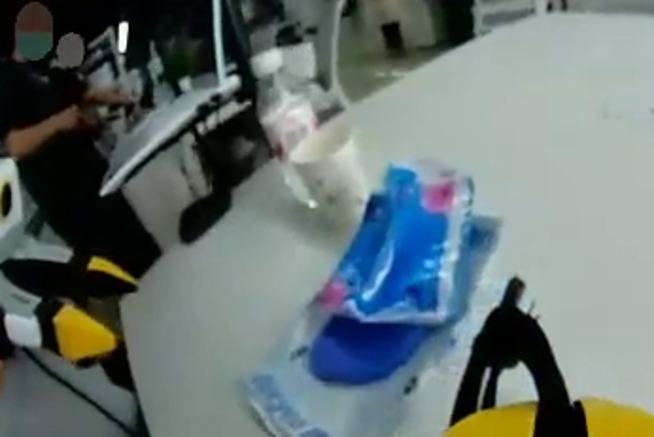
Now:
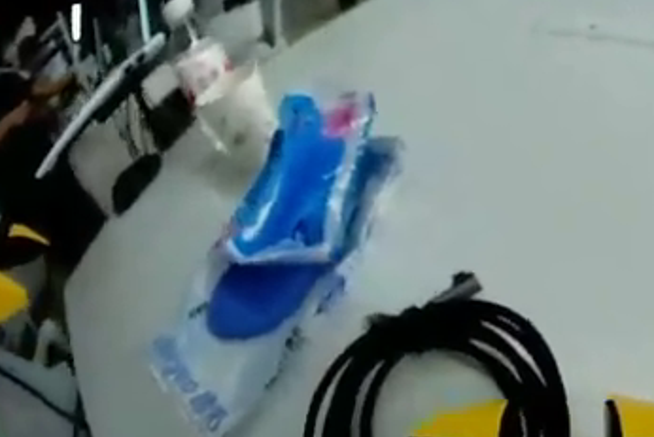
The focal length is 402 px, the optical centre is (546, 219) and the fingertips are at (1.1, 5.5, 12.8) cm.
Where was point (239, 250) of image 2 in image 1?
[359, 310]
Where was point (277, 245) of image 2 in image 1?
[393, 307]
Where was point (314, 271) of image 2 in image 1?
[426, 330]
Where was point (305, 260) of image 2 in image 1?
[420, 322]
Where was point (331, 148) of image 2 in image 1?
[436, 222]
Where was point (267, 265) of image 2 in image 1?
[382, 324]
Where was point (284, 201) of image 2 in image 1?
[395, 267]
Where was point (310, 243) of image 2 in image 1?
[424, 307]
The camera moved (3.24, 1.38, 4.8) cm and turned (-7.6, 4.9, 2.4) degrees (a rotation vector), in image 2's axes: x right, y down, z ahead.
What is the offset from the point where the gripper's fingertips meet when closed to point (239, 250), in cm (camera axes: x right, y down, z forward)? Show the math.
Same point in image 1: (359, 310)
Lens distortion: too large to triangulate
Depth by eye ≈ 16.6 cm
Right of the camera ≈ -16.3 cm
Down from the camera ≈ 1.7 cm
From the fingertips = (right, down, depth) - fingertips = (-16.3, 1.7, 16.6) - (1.1, 5.5, 12.8) = (-17.4, -3.8, 3.8) cm
Would closing now pinch that exact spot? no
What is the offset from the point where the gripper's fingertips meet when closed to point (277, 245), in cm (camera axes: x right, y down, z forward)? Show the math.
Same point in image 1: (393, 307)
Lens distortion: too large to triangulate
Depth by eye ≈ 18.0 cm
Right of the camera ≈ -14.4 cm
Down from the camera ≈ 1.4 cm
From the fingertips = (right, down, depth) - fingertips = (-14.4, 1.4, 18.0) - (1.1, 5.5, 12.8) = (-15.5, -4.1, 5.2) cm
Would closing now pinch that exact spot? no
